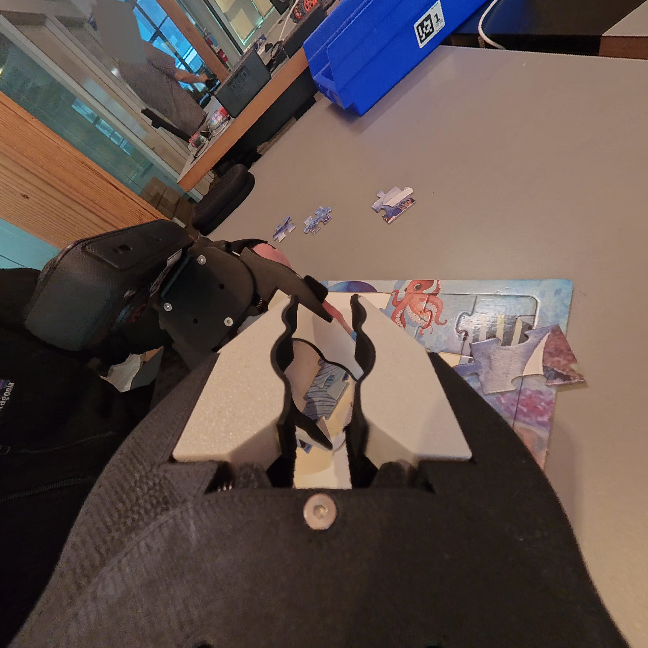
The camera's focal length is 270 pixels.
closer to camera (the blue bin seen at column 368, row 52 vs the grey table seen at column 491, row 168): the grey table
the spot at pixel column 452, row 292 z-depth: 20.6 cm
the spot at pixel column 316, row 53 depth estimate: 52.6 cm
line length the blue bin seen at column 368, row 52 to the grey table seen at column 491, row 168: 30.8 cm
the spot at pixel column 142, row 78 range from camera: 212.8 cm
true distance the spot at pixel column 153, row 100 to the spot at pixel column 298, row 399: 304.5 cm
lens-to-spot at pixel column 24, row 19 distance: 286.3 cm
